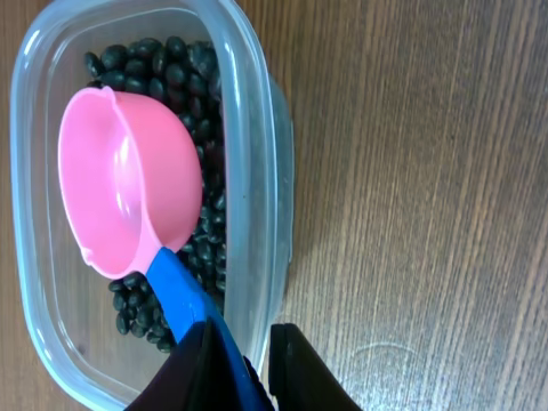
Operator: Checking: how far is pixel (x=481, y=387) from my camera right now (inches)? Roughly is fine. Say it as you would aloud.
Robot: six inches
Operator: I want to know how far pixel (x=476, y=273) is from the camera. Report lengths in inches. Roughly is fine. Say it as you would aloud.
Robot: six inches
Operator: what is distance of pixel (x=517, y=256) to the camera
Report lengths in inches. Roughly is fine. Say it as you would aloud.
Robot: six inches
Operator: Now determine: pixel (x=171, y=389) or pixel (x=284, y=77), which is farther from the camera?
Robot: pixel (x=284, y=77)
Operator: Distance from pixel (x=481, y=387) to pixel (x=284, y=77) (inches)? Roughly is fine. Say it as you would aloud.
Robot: six inches
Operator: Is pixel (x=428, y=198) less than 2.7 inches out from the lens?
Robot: no
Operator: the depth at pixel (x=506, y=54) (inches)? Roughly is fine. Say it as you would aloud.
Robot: five inches
